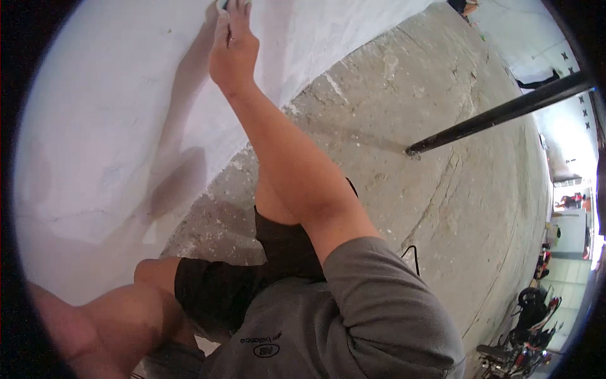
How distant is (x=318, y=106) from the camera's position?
0.817 meters

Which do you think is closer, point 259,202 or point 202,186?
point 259,202

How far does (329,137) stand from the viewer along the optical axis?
0.811 meters

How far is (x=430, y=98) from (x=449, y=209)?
700 millimetres

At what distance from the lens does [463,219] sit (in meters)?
0.930

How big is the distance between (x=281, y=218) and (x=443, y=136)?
0.696 meters

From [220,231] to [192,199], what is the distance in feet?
0.545

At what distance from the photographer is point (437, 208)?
2.990 ft

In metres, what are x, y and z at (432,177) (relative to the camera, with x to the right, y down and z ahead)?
(0.640, -0.079, 0.906)

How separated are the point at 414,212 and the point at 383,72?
794mm

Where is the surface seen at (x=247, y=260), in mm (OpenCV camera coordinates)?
(-259, 268, 702)

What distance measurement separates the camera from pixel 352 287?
0.181 metres

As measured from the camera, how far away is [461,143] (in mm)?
1003

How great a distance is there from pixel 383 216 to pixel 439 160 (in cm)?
51.3

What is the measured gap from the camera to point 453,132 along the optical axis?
558 millimetres

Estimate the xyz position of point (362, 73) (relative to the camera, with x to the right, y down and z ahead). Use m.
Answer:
(0.263, -0.631, 0.878)

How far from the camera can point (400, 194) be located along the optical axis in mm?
850

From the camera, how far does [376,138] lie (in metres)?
0.851

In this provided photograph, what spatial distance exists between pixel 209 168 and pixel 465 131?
90.1cm
